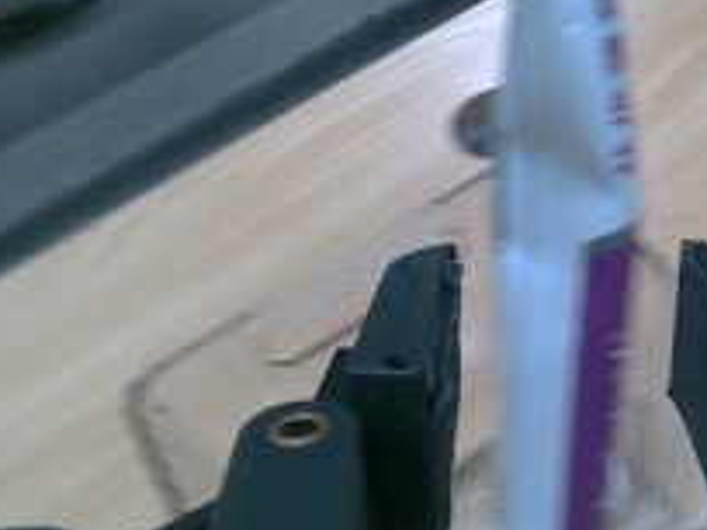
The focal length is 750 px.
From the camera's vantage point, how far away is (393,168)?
0.350m

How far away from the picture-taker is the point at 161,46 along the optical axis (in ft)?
5.277

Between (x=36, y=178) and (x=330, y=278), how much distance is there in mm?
1393

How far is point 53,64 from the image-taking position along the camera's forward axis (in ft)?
5.464

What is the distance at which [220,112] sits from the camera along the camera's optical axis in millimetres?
1431

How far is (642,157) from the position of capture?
0.312 m

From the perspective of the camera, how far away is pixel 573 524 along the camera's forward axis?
137mm

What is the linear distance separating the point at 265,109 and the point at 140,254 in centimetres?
108.1

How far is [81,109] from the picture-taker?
1.545m

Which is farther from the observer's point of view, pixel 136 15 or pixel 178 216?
pixel 136 15

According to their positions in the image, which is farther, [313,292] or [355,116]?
[355,116]

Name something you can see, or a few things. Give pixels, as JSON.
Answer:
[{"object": "tube", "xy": [563, 278]}]

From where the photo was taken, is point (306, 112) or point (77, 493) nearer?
point (77, 493)

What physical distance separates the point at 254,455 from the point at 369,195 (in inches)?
10.90

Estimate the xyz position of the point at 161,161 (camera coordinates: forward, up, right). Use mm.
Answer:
(1391, 181, -325)

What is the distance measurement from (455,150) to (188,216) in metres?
0.127

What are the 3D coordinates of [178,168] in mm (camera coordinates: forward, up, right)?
(1367, 167, -291)

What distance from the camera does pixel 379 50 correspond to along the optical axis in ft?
4.694
